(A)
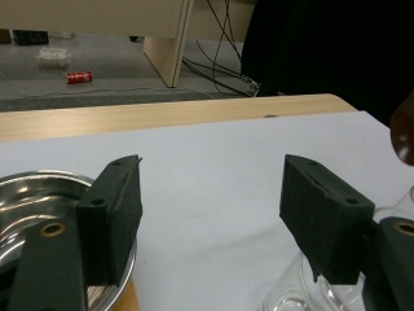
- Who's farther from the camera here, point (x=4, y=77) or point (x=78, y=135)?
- Point (x=4, y=77)
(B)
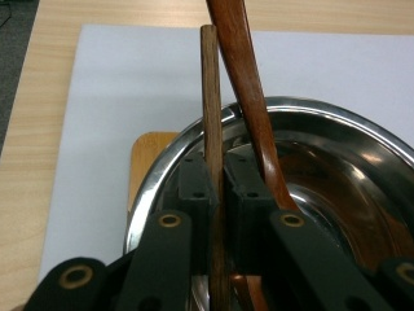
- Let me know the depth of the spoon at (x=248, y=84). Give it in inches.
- About 4 inches
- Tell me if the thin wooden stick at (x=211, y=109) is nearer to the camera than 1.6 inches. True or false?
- False
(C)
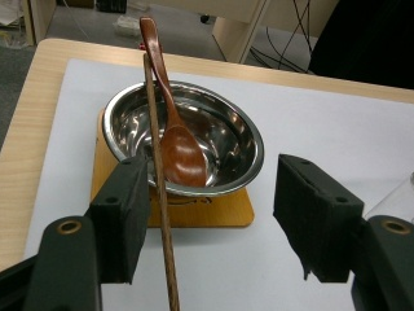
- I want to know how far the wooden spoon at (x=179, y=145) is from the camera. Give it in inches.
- About 10 inches
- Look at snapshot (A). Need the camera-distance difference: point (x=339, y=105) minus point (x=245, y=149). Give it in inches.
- About 10 inches
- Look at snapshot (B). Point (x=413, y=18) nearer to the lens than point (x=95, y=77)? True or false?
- False
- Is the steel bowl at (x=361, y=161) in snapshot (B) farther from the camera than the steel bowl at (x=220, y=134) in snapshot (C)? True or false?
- False
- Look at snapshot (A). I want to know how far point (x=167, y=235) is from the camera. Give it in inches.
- About 11 inches
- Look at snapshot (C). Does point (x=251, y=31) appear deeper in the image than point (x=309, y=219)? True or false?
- True
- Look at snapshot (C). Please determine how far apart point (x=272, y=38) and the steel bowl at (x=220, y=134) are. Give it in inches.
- About 96 inches
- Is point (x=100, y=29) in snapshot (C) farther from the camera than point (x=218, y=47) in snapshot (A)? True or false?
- False
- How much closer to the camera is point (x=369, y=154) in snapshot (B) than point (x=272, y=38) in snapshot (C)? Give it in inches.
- 91 inches
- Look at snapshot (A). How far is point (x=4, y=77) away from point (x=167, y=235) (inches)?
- About 67 inches
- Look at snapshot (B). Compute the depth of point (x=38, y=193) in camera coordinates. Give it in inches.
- About 6 inches
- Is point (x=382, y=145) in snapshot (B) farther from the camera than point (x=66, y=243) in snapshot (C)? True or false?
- True
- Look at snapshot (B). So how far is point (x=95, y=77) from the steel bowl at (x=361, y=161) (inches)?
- About 6 inches
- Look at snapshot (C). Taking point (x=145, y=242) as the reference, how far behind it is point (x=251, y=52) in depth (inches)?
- About 78 inches
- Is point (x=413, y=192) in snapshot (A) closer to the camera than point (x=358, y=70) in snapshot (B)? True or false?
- False
